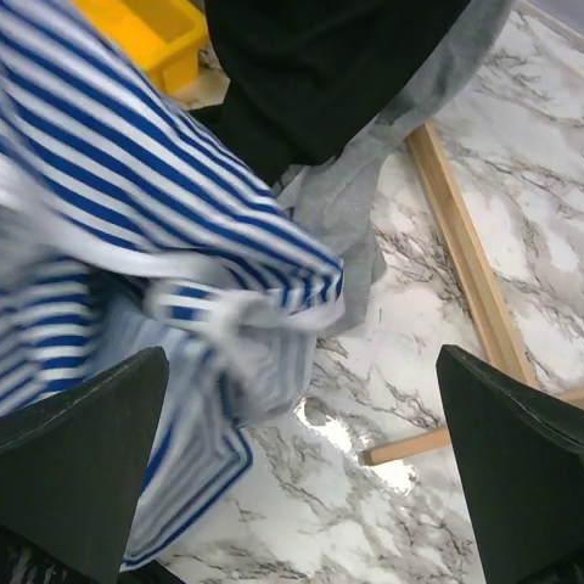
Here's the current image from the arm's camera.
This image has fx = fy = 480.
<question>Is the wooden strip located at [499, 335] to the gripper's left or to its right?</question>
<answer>To grasp the wooden strip located at [499, 335], the jaws have to slide right.</answer>
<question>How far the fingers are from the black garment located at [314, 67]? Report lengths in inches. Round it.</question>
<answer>The distance separating the black garment located at [314, 67] from the fingertips is 11 in.</answer>
